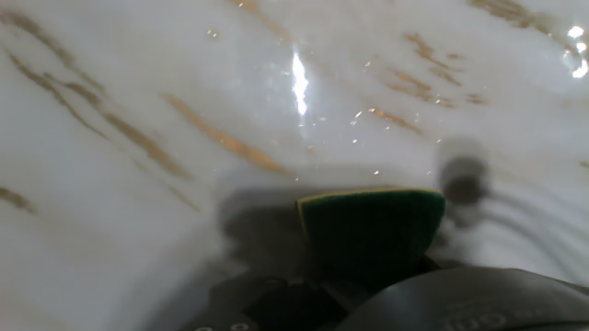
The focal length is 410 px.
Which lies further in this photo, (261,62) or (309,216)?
(261,62)

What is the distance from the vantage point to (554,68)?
0.218 m

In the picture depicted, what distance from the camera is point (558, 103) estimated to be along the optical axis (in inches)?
8.63

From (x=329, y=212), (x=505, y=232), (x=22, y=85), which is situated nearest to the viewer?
(x=329, y=212)

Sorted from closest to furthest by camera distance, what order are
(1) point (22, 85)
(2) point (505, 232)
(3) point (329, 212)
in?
(3) point (329, 212) → (1) point (22, 85) → (2) point (505, 232)

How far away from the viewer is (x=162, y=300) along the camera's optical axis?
21.2 centimetres

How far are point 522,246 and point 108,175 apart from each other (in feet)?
0.714

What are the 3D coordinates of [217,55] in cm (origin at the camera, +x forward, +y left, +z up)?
(20.6, 4.1, 5.5)

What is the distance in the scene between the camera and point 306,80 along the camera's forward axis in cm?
21.0

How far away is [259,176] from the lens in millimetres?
212

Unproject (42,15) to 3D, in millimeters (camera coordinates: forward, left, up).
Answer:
(199, 123, 73)

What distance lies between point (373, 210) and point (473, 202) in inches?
3.55

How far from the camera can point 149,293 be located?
21.2 cm

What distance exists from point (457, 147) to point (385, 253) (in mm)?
92

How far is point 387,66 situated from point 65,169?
16.8 cm

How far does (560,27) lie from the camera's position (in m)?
0.216

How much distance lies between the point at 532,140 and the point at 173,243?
194mm

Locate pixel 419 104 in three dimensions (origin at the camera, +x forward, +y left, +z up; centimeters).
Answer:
(21.4, -6.1, 3.2)

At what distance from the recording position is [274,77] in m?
0.209

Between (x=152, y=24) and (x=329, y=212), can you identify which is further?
(x=152, y=24)

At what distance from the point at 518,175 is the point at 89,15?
0.756 feet

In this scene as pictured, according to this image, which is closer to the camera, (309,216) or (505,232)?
(309,216)

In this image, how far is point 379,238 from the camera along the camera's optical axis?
154mm
